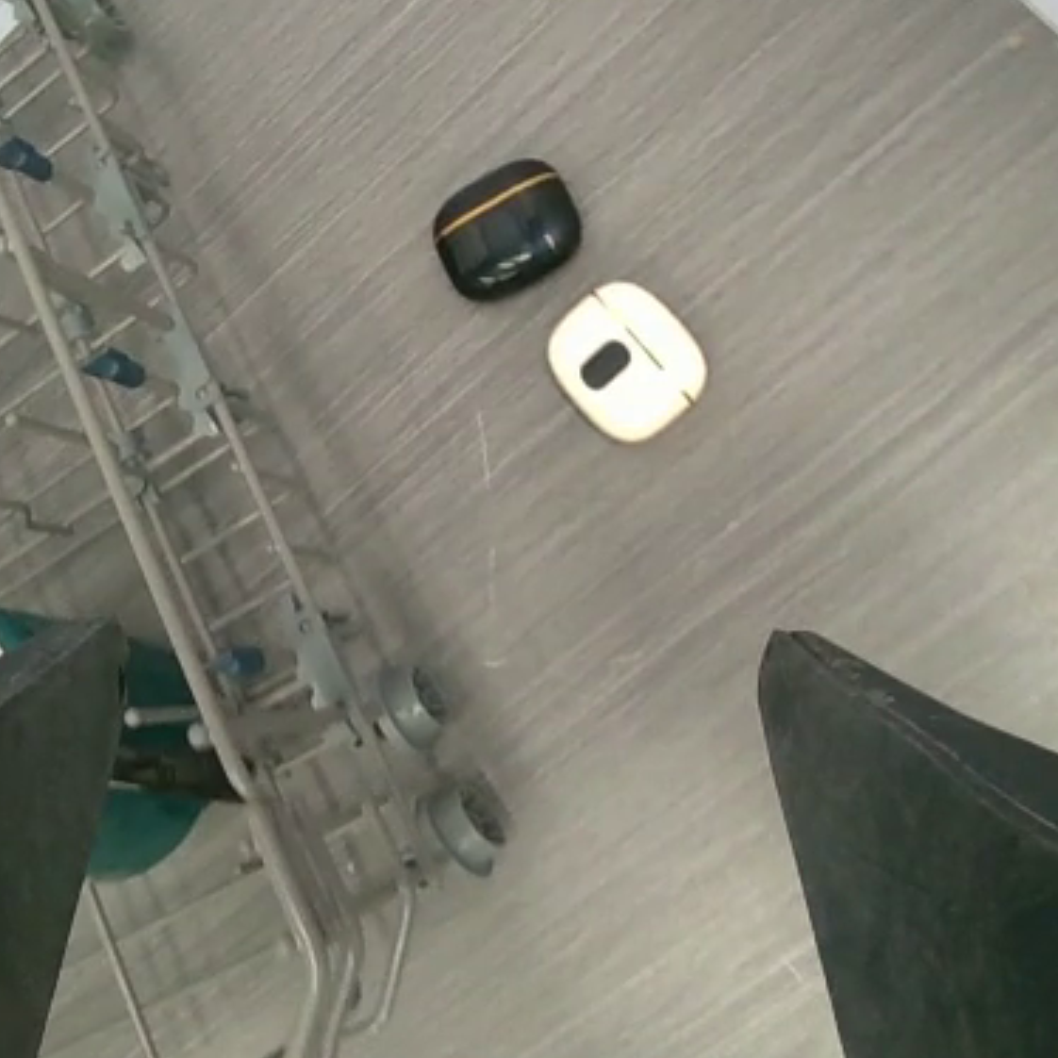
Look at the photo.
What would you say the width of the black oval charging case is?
Roughly 5.3 cm
